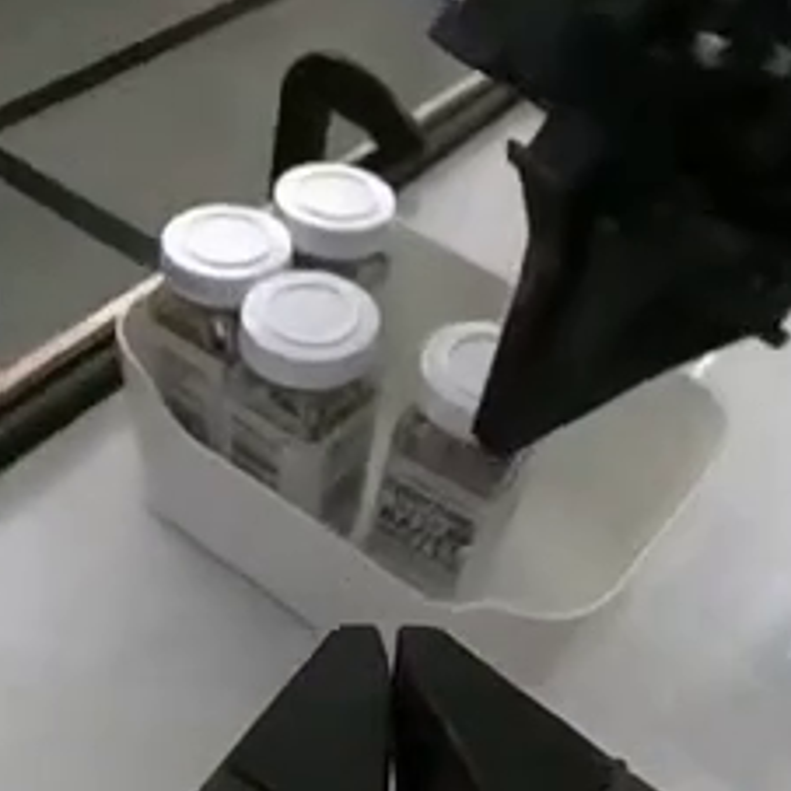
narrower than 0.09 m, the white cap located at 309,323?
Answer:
yes
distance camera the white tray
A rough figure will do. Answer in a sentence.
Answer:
It's 0.44 m away.
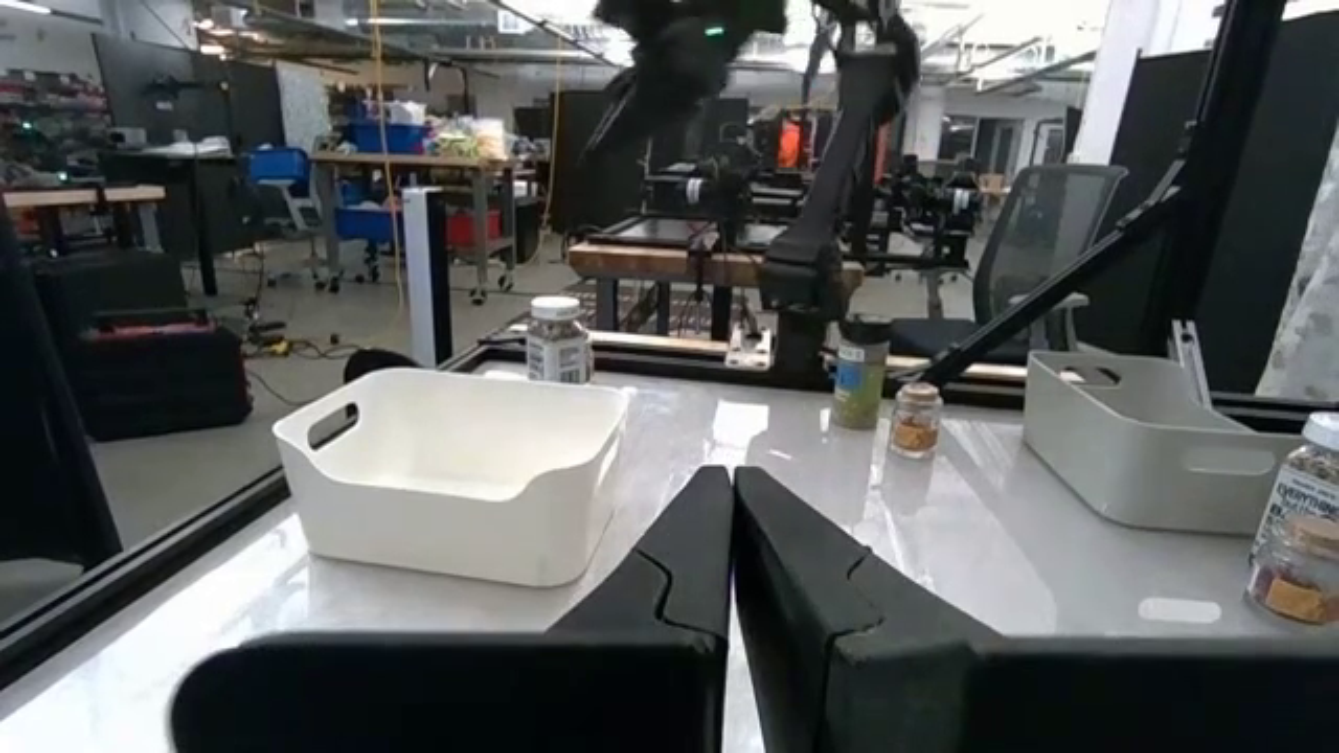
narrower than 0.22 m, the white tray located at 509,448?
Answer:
yes
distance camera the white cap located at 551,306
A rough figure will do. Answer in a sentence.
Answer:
It's 0.54 m away.
